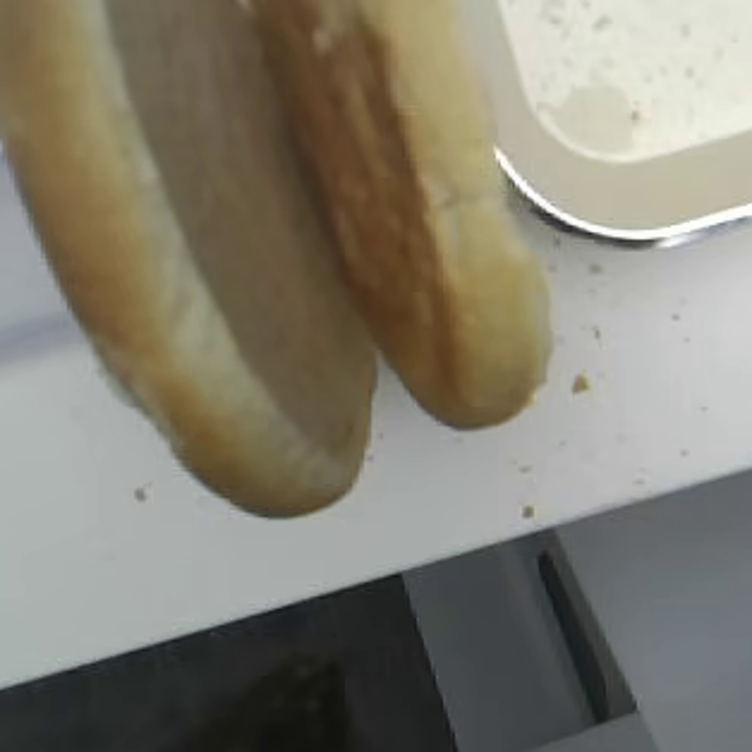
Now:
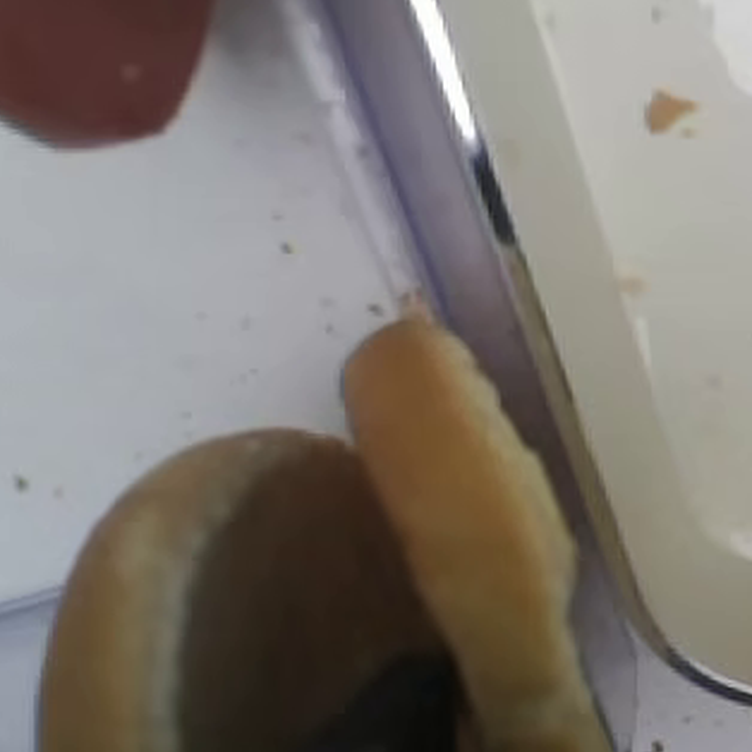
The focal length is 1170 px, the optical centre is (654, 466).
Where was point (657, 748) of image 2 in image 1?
hidden
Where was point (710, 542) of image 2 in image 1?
[545, 137]
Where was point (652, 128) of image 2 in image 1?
out of view
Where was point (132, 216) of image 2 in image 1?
out of view
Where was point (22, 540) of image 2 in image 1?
out of view
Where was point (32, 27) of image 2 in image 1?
out of view
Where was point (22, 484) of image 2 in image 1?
out of view
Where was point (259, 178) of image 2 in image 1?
out of view
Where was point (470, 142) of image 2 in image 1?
out of view
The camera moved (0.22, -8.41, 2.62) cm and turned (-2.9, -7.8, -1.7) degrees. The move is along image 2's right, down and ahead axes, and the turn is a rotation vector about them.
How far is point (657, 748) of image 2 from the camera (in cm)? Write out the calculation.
In image 1: hidden, so can't triangulate
Depth ≈ 21.3 cm
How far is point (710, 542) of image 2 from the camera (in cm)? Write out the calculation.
In image 1: (545, 137)
Lens distortion: small
Without the rotation = (545, 137) rotated by (2.9, 7.8, 1.7) degrees = (715, 72)
Shift in y = 72 − 542 = -470 px
Pixels from centre = 72 − 466 = -394 px
Depth = (focal length × move down − pixels from centre × move ahead) ÷ shift = (1170 × (-8.41) − (-394) × 2.62) ÷ (-470) = (-9839.7 − (-1032.28)) ÷ (-470) = -8807.42 ÷ (-470) = 18.7 cm
